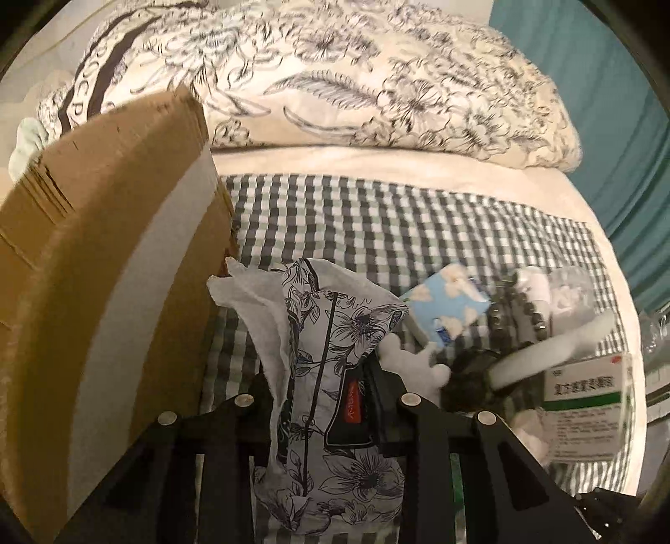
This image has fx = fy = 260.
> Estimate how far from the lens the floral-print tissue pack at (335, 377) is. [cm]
9.8 cm
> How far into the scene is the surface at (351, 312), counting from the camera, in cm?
11.6 cm
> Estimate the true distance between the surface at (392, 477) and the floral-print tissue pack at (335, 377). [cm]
5.0 cm
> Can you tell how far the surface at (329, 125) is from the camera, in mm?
272 mm
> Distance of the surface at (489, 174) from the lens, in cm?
30.6 cm
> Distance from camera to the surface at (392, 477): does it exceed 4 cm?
yes
